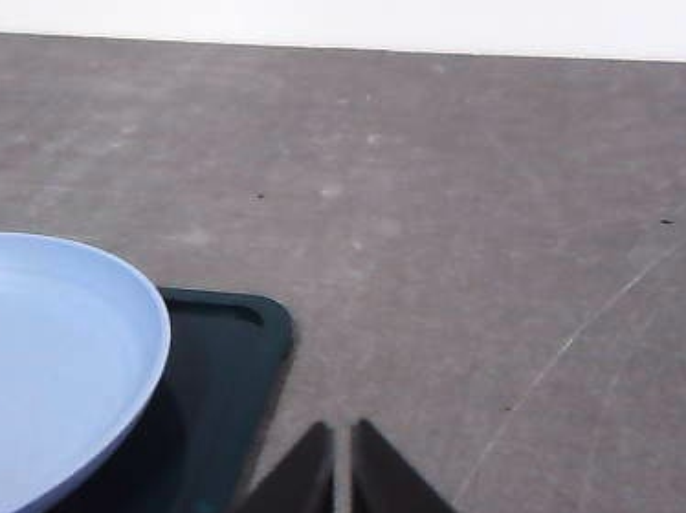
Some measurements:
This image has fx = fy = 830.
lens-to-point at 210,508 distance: 10.6 in
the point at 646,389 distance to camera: 13.1 in
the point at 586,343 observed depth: 14.1 in
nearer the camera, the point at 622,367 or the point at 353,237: the point at 622,367
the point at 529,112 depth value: 23.0 in
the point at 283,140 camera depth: 21.4 in
